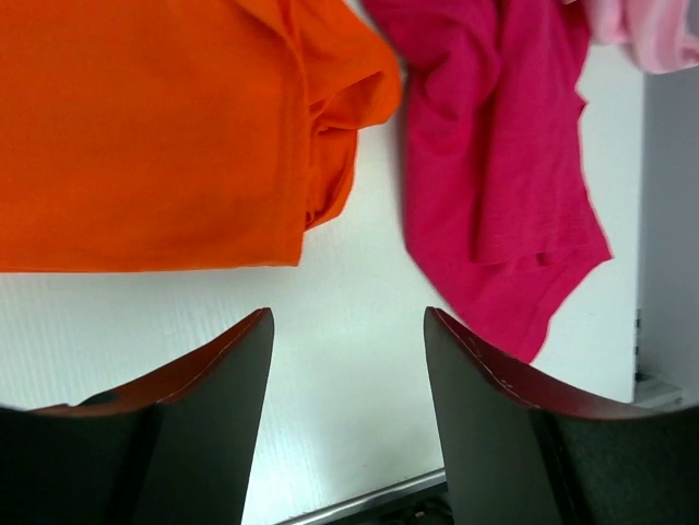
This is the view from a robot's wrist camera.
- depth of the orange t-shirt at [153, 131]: 0.224 metres
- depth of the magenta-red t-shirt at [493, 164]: 0.292 metres
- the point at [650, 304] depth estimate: 0.453 metres
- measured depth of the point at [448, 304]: 0.329 metres
